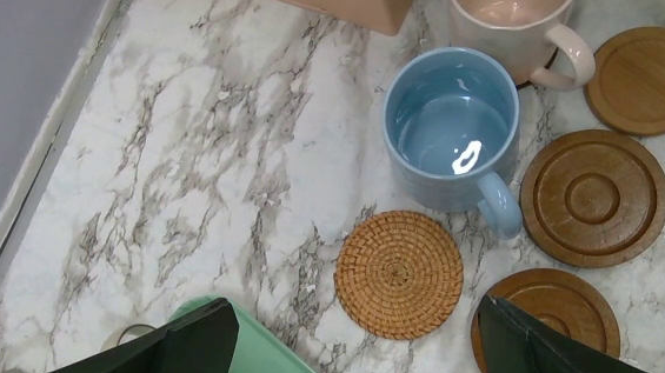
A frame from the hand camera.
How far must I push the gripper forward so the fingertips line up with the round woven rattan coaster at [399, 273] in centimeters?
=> 15.0 cm
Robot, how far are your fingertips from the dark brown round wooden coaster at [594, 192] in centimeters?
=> 28.3 cm
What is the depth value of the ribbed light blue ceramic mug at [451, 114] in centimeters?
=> 37.4 cm
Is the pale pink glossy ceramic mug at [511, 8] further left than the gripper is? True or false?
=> False
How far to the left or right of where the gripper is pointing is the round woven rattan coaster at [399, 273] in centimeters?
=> Right 2.6 cm
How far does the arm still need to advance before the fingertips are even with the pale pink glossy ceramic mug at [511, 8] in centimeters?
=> 32.1 cm
